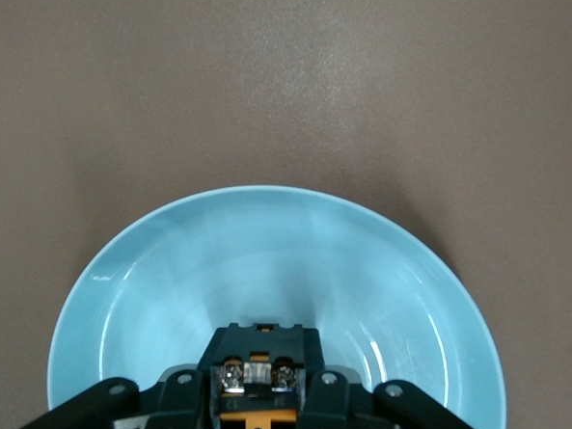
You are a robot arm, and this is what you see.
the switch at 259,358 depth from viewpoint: 13.0 centimetres
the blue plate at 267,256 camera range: 15.6 centimetres
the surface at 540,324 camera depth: 15.6 centimetres
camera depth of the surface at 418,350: 15.3 centimetres
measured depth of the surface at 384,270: 15.0 centimetres
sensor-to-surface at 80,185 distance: 16.5 centimetres
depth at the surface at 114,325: 16.3 centimetres
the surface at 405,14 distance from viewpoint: 14.6 centimetres
